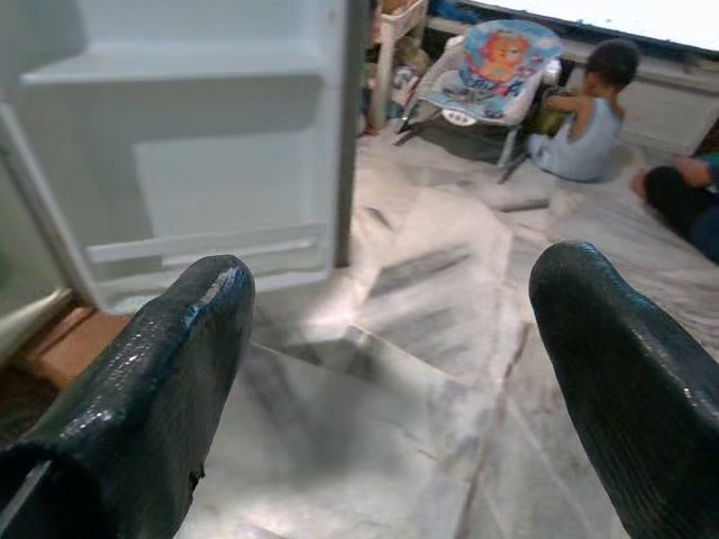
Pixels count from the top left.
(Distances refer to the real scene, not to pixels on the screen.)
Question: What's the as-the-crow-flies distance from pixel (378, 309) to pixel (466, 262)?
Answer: About 31.2 cm

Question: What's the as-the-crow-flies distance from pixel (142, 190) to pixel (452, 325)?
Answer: About 73.7 cm

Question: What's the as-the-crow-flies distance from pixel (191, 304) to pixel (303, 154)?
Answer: About 58.4 cm

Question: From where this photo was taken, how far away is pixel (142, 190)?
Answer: About 60.9 cm

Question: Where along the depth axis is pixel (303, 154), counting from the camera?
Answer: About 63.4 cm

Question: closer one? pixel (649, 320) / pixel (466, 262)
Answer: Pixel (649, 320)

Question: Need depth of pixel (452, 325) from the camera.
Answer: About 108.5 cm

